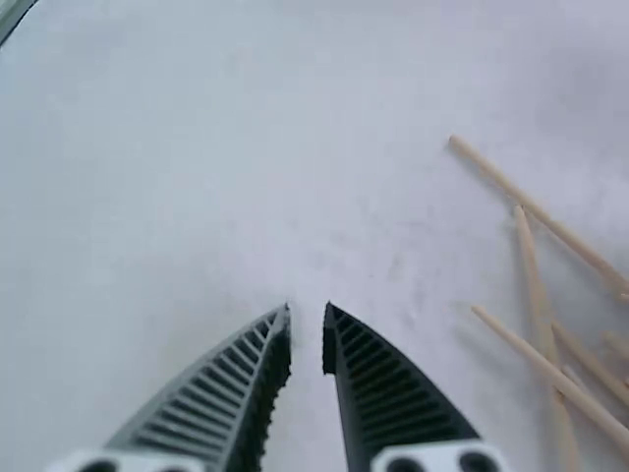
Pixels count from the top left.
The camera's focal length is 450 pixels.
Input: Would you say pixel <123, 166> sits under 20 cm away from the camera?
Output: no
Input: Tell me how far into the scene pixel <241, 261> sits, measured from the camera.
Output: about 22.3 cm
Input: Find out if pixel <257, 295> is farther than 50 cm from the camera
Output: no
